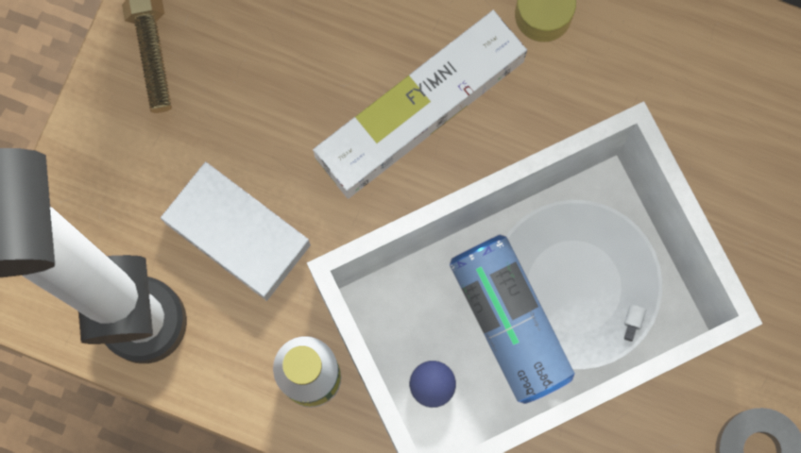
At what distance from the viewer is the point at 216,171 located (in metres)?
1.312

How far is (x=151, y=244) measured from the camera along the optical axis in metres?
1.333

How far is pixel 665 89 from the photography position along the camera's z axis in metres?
1.358

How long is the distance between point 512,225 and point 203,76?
0.996 feet

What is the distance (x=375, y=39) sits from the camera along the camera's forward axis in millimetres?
1366

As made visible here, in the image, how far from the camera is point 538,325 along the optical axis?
1243mm

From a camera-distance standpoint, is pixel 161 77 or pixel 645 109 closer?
pixel 645 109

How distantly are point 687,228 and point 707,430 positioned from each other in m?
0.190

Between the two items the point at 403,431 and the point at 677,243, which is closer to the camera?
the point at 403,431

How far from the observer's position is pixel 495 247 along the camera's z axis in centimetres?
124.4

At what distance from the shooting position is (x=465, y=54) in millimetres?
1323

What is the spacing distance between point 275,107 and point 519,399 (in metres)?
0.339

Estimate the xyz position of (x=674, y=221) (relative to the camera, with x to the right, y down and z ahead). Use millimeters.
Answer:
(225, -4, 1257)

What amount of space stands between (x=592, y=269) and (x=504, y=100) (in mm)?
169

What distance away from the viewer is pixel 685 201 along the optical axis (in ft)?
3.994

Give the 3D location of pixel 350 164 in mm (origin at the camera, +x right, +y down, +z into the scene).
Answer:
(-42, -53, 1305)
